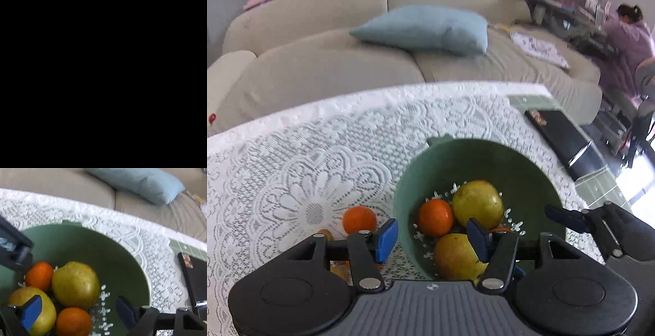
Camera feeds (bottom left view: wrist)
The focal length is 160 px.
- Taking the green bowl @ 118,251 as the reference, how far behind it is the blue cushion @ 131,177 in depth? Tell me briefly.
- 15.1 in, approximately.
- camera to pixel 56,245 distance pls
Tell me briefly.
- Roughly 10.0 in from the viewpoint.
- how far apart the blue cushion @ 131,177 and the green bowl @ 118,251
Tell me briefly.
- 19.6 in
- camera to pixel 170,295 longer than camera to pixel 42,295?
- Yep.
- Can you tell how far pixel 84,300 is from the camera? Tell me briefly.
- Pixel 84,300 sits about 8.1 in away.
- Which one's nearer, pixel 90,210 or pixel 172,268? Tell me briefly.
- That would be pixel 172,268.
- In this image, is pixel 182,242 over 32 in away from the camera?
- Nope.
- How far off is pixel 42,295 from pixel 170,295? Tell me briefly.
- Around 9.8 in.
